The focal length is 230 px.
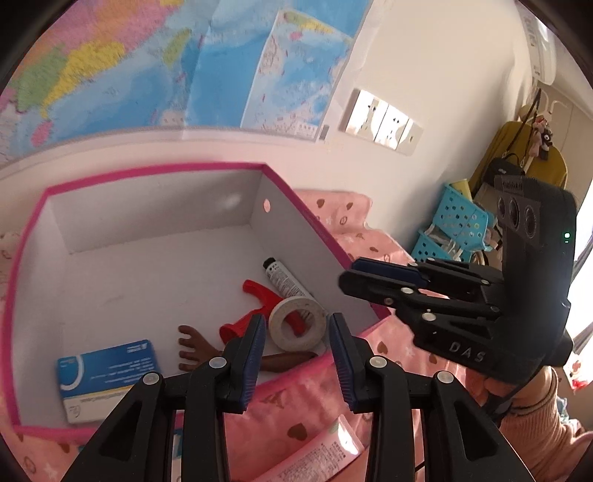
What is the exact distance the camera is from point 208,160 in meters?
0.271

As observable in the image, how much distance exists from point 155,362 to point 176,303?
87mm

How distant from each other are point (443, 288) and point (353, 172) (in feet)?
1.110

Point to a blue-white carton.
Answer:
[105,378]

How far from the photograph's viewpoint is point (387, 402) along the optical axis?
0.185ft

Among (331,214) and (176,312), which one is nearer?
(176,312)

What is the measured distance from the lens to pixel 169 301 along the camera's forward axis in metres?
0.224

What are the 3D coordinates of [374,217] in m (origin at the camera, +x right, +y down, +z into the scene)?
(0.206, -0.114, 0.577)

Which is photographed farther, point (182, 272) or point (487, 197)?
point (487, 197)

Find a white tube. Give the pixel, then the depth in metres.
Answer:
[283, 281], 0.268 metres

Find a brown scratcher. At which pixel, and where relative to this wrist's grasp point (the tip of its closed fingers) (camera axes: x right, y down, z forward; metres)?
(192,346), offset (-0.102, 0.050, 0.065)

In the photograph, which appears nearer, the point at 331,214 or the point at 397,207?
the point at 331,214

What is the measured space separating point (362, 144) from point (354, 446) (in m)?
0.458

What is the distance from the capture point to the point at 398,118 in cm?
37.0

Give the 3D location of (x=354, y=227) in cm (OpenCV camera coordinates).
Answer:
(12.0, -6.8, 47.1)

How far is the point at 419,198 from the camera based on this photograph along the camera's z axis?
2.117 ft

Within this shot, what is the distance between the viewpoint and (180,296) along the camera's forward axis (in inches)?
9.19

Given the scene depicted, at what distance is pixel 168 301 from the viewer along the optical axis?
0.223 meters

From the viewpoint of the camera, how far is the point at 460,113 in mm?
448

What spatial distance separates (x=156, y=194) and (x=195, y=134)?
8.8 cm
